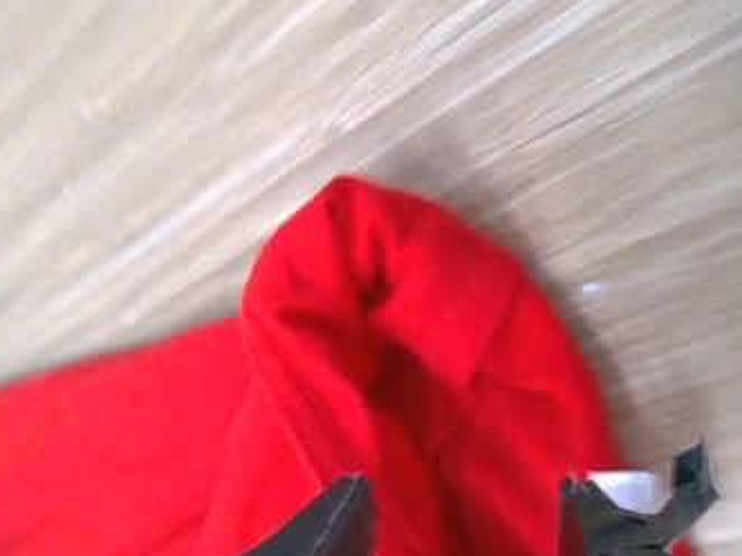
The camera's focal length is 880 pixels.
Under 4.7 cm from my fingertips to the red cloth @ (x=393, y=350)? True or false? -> False.
